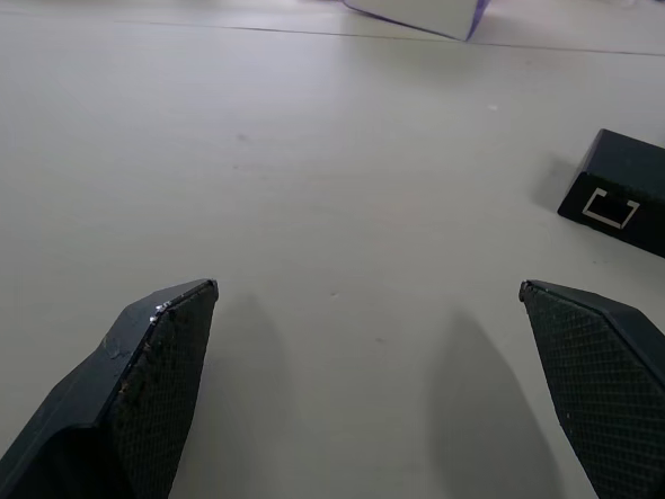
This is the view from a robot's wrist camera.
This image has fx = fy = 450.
How far is the point at <586, 203> from where the picture was taken? Answer in metres.
From the viewpoint of this photo, the point at <586, 203> is 0.149 meters away.
Give an estimate of the distance between the point at <586, 203> and the point at <250, 313>. Answer in metres.
The real-world distance between the point at <586, 203> and the point at <250, 313> is approximately 0.117 meters.
Please tell me the depth of the box @ <634, 202> as seen from the camera. Answer in metres.
From where the picture was taken, the box @ <634, 202> is about 0.142 meters away.
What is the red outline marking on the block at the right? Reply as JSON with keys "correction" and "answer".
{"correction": "The marking is not red; it is pale or whitish.", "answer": "A bracket-like outline, roughly rectangular with a gap in its top side"}
Taking depth into account, what's the distance between the point at <195, 439> and the box @ <634, 202>? Answer in metres.
The Euclidean distance from the point at <195, 439> to the box @ <634, 202> measures 0.145 meters.
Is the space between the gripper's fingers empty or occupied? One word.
Empty
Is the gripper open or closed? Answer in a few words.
It is open.
